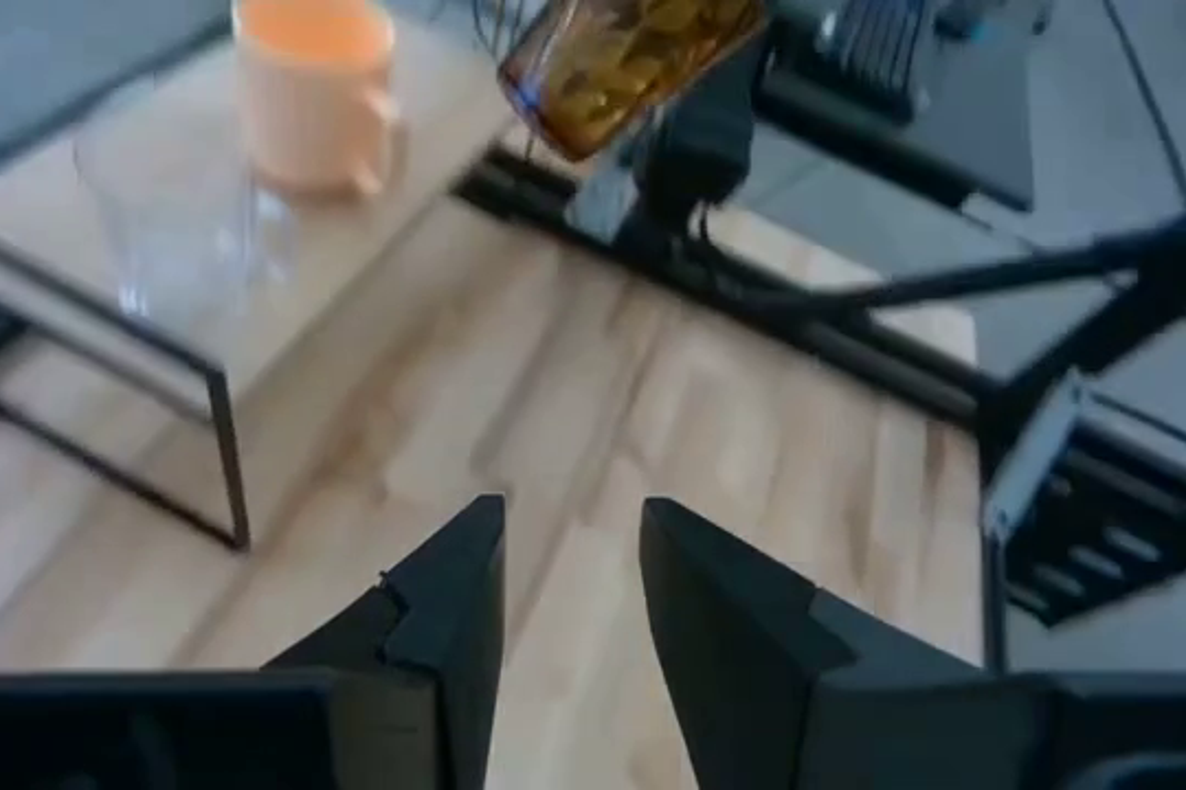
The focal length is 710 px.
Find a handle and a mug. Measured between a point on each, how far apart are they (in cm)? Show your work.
Handle: at (381, 172), depth ~ 44.7 cm
Mug: at (321, 119), depth ~ 38.6 cm
Offset across the image ~ 2.3 cm
Depth offset = 44.7 - 38.6 = 6.1 cm
Straight-line distance = sqrt(offset across the image**2 + depth offset**2) = sqrt(2.3**2 + 6.1**2) = 6.5 cm
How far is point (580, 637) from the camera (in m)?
0.464
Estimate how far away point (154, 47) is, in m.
2.117
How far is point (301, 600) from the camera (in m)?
0.439
